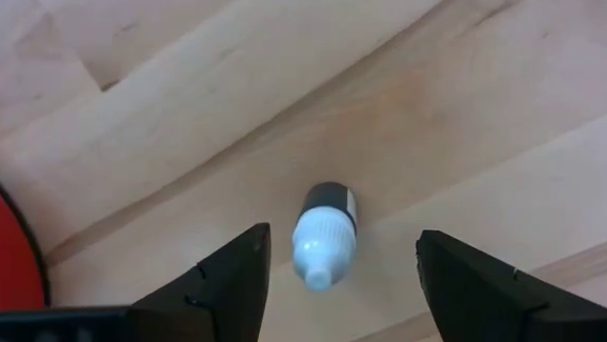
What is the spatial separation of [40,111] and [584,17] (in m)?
0.217

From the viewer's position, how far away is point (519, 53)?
0.409 ft

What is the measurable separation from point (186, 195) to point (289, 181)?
4.6 cm

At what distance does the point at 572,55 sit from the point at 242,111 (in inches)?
5.01

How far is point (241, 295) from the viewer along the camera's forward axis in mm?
78

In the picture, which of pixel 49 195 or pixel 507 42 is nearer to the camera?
pixel 507 42

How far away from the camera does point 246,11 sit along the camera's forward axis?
0.432 feet

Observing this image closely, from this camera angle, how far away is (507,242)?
0.456ft

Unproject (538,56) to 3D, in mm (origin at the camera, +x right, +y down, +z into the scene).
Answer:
(88, -43, 124)

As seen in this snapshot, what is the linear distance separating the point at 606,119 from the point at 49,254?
246 mm

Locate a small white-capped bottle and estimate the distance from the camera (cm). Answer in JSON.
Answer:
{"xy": [324, 233], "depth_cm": 10.5}

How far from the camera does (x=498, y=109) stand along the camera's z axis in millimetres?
129

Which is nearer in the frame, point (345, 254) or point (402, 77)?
point (345, 254)

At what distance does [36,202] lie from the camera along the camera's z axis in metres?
0.157

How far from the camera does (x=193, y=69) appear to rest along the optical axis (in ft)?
0.454

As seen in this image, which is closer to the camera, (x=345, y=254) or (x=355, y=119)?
(x=345, y=254)

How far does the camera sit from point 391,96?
0.133m

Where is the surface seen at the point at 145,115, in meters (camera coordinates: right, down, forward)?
(-0.065, -0.023, 0.144)
